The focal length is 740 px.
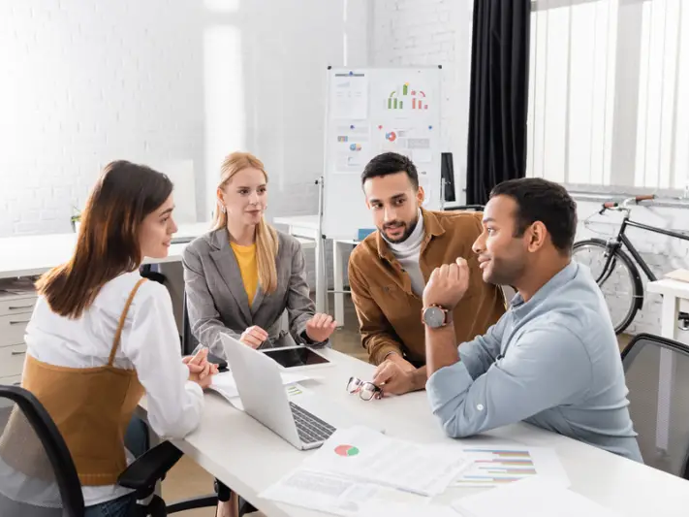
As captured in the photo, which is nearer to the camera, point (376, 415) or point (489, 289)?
point (376, 415)

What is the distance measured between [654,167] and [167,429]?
4.05 m

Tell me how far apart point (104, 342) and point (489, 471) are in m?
0.81

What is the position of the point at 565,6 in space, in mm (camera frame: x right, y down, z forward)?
(1533, -1748, 5100)

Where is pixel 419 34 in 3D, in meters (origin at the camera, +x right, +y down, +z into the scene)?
(0.64, -1.91, 6.28)

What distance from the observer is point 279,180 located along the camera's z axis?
6.31m

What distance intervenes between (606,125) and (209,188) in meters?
3.04

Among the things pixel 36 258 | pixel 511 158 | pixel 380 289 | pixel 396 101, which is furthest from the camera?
pixel 511 158

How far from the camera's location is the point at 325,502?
4.04 ft

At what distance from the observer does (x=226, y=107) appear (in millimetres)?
5989

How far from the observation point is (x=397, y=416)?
1643mm

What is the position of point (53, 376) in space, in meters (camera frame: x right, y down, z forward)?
(-0.59, 0.24, 1.51)

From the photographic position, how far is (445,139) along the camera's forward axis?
6147 mm

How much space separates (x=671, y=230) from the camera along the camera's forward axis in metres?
4.58

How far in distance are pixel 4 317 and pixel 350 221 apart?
2.04 metres

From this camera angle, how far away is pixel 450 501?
1.22 meters

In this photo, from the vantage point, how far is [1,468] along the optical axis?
1339mm

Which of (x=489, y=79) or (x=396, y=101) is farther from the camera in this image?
(x=489, y=79)

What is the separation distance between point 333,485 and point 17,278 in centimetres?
271

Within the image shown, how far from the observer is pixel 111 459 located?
1.55m

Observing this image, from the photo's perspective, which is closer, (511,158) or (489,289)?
(489,289)

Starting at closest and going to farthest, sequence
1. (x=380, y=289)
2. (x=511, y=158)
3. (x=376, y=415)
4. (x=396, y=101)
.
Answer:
(x=376, y=415)
(x=380, y=289)
(x=396, y=101)
(x=511, y=158)

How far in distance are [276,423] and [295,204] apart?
16.2 ft
